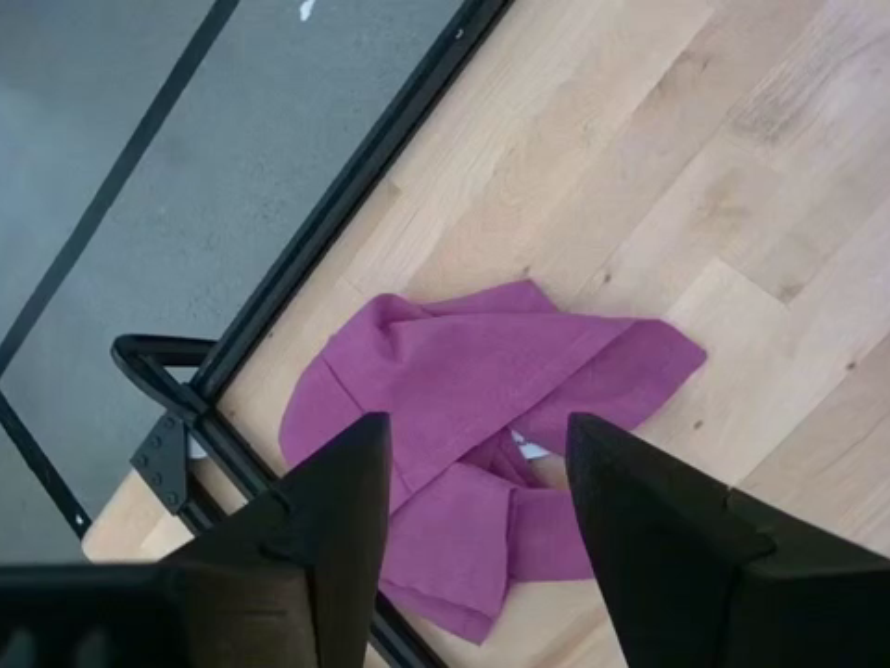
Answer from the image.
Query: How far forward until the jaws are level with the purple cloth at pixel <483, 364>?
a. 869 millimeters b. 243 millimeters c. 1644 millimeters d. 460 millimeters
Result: b
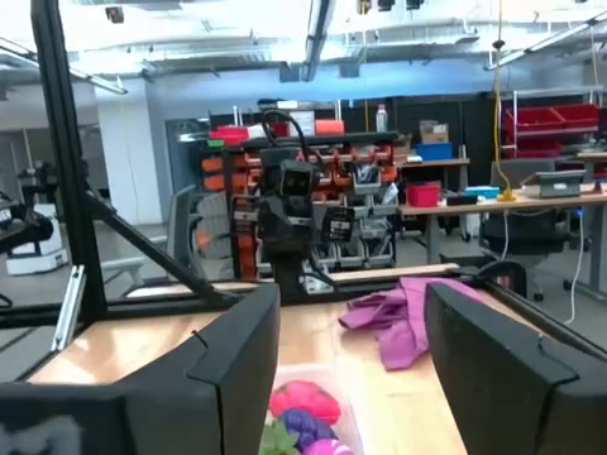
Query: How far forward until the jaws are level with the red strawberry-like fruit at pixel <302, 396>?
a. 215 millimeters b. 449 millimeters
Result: a
